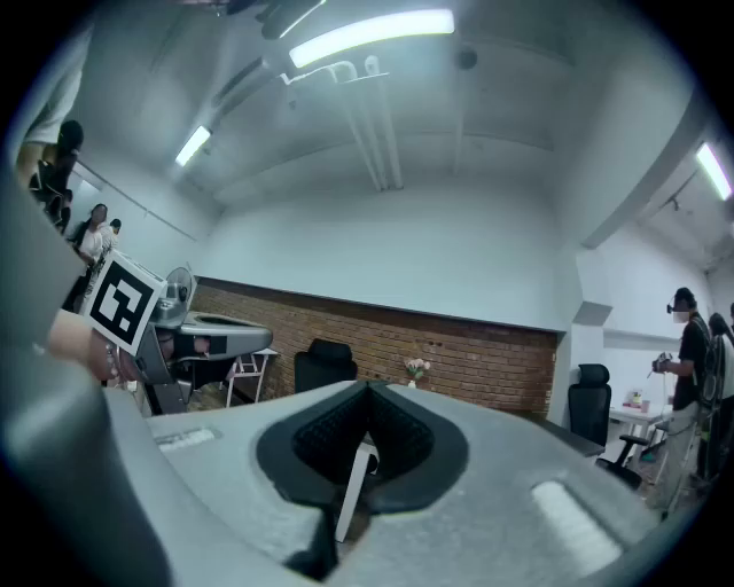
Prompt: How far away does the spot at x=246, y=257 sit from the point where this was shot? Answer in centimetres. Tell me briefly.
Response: 222 cm.

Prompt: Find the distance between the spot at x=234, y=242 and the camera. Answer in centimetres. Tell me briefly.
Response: I'd estimate 249 cm.

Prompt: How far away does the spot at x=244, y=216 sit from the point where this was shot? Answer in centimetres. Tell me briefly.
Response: Its depth is about 268 cm.

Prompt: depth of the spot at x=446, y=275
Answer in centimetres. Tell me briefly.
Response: It's about 136 cm away.

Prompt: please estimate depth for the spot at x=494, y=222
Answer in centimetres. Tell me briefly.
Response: Roughly 137 cm.

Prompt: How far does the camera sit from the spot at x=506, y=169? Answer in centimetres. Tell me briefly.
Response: Around 141 cm.

